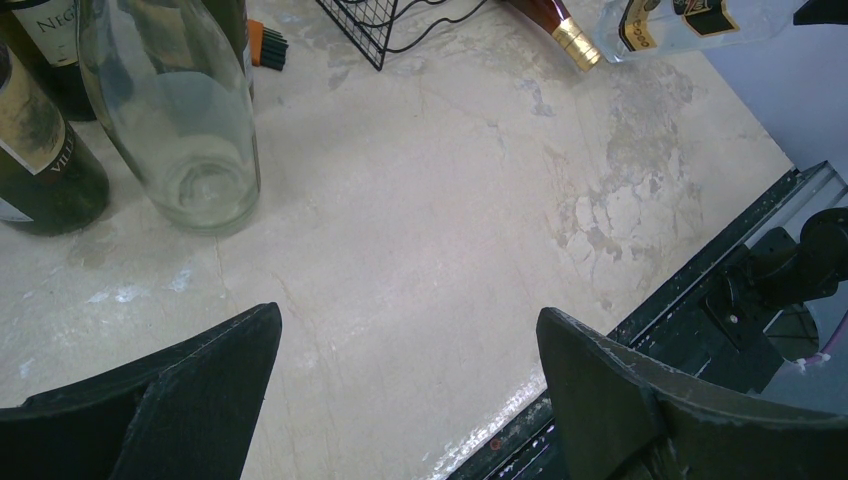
**Question:** Trimming the picture strip by strip from its bottom, does the white label near (x=48, y=19) survive longer than the bottle near (x=54, y=184)?
[1] yes
[2] no
**Answer:** 1

**Question:** Suppose the image is a map with north at the top. Is the white label near (x=48, y=19) north of the bottle near (x=54, y=184)?
[1] yes
[2] no
**Answer:** 1

